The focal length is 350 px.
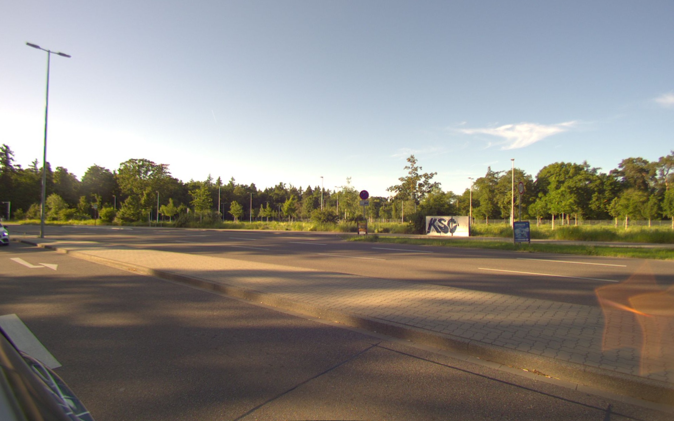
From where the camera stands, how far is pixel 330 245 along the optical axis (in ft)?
59.6

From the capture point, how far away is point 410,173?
29.1 metres

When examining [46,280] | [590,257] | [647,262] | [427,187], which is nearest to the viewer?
[46,280]

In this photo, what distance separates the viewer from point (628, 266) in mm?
9928

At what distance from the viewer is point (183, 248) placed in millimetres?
16938

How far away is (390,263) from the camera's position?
1062 centimetres

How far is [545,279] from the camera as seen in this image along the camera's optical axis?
7.68 meters

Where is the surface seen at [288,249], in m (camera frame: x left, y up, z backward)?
(2.00, -1.78, -16.07)

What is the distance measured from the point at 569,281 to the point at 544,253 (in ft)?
24.8

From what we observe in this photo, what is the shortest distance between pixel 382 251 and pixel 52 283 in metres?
10.9

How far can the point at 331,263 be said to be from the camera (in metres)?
10.6

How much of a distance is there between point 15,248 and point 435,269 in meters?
20.1

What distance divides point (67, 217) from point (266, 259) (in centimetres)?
8137

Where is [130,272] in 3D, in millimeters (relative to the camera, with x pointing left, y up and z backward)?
(5371, -1625, -9333)

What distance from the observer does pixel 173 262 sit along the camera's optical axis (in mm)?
10210

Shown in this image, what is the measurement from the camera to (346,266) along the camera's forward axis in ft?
32.9

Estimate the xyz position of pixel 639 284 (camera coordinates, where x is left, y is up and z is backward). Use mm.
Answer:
(-6263, -1489, -7129)

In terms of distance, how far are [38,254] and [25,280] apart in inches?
296

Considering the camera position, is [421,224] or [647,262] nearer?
[647,262]

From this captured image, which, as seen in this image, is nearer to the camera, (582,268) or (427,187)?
(582,268)

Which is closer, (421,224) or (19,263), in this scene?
(19,263)

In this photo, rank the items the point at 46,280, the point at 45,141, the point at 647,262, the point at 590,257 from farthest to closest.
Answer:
1. the point at 45,141
2. the point at 590,257
3. the point at 647,262
4. the point at 46,280

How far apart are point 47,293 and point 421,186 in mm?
24674
